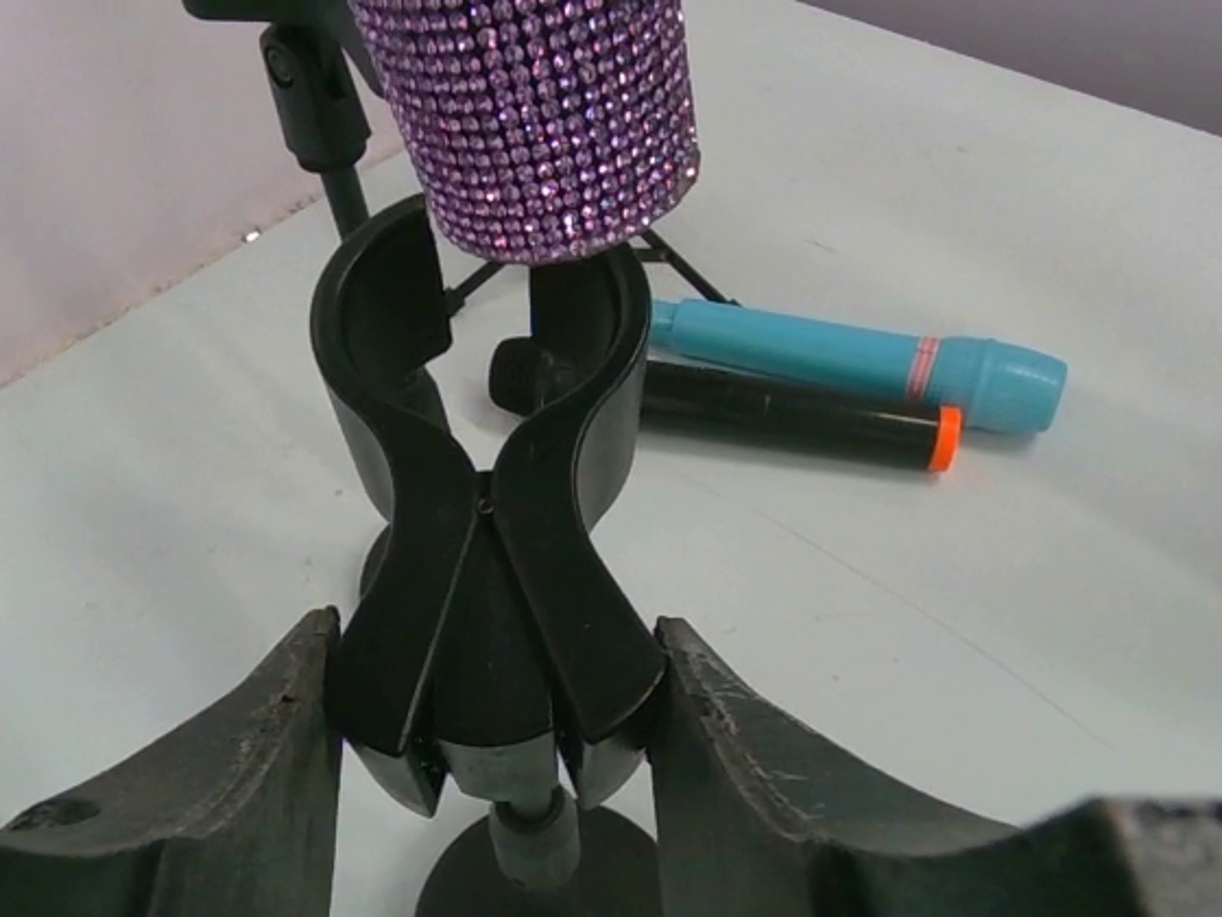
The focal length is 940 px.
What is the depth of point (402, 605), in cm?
12.4
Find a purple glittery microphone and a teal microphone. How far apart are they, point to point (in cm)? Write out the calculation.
Purple glittery microphone: at (535, 86), depth ≈ 10.5 cm
Teal microphone: at (985, 376), depth ≈ 46.1 cm
Difference in the image plane ≈ 22.9 cm
Depth difference = 46.1 − 10.5 = 35.6 cm
Total distance = √(difference in the image plane² + depth difference²) = √(22.9² + 35.6²) = 42.3 cm
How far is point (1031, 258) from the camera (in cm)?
56.0
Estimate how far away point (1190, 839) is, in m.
0.03
